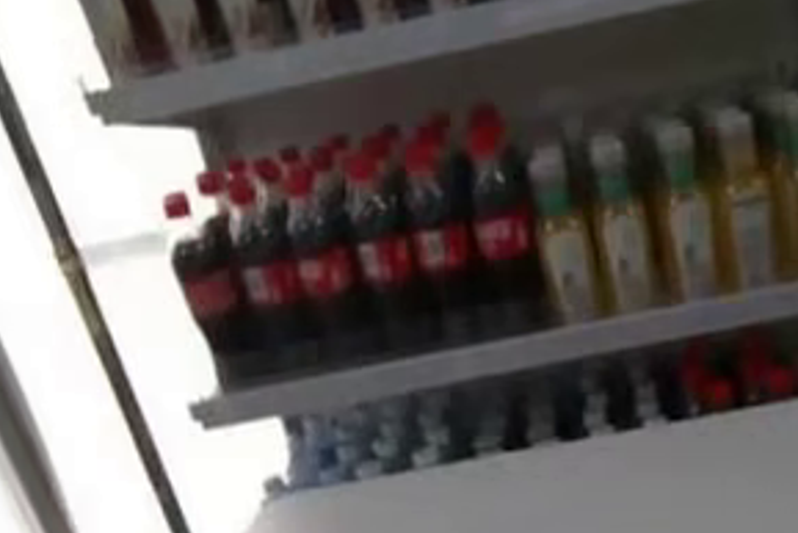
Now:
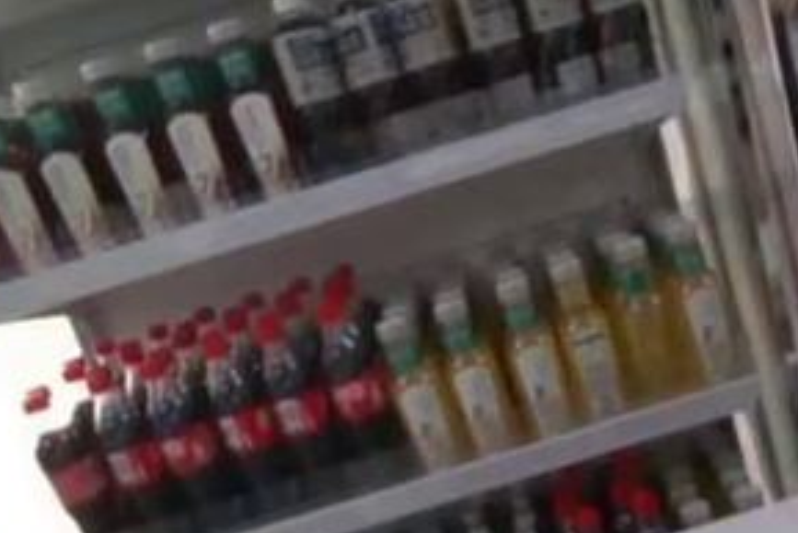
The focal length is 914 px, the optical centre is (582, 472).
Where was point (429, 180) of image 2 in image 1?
[605, 9]
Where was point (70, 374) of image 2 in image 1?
[208, 184]
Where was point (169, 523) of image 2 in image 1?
[297, 348]
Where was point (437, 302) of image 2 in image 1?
[596, 145]
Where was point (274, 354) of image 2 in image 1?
[422, 183]
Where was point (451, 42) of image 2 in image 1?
out of view
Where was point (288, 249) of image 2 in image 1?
[428, 82]
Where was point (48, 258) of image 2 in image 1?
[201, 54]
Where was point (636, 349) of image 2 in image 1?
[794, 218]
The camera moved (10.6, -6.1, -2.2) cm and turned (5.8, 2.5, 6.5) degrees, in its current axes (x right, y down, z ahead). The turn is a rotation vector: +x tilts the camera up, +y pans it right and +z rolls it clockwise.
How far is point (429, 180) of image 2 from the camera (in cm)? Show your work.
Same point in image 1: (605, 9)
Lens distortion: small
Without the rotation = (605, 9) rotated by (-5.8, -2.5, -6.5) degrees = (520, 122)
Parallax in x = 520 - 429 = 91 px
Pixels from centre = 520 - 582 = -62 px
Depth = (focal length * move right - pixels from centre * move ahead) / parallax = (914 * 10.6 - (-62) * (-2.2)) / 91 = (9688.4 - 136.4) / 91 = 9552 / 91 = 105.0 cm
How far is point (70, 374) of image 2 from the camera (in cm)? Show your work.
Same point in image 1: (208, 184)
Lens distortion: small
Without the rotation = (208, 184) rotated by (-5.8, -2.5, -6.5) degrees = (145, 324)
Parallax in x = 145 - 70 = 75 px
Pixels from centre = 145 - 582 = -437 px
Depth = (focal length * move right - pixels from centre * move ahead) / parallax = (914 * 10.6 - (-437) * (-2.2)) / 75 = (9688.4 - 961.4) / 75 = 8727 / 75 = 116.4 cm
